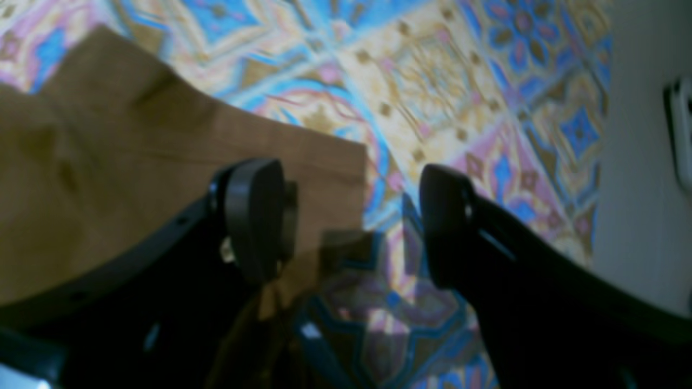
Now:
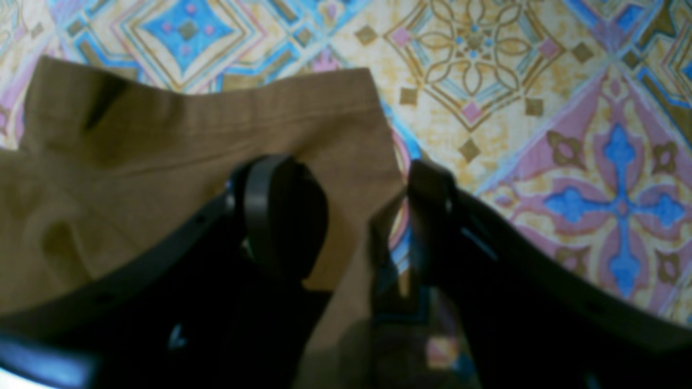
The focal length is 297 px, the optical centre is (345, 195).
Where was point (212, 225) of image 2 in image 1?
on the gripper
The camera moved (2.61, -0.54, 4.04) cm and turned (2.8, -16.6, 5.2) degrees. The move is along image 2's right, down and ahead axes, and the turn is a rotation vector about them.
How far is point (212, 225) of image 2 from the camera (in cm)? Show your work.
Same point in image 1: it moves with the camera, so can't triangulate
Depth by eye ≈ 7.6 cm
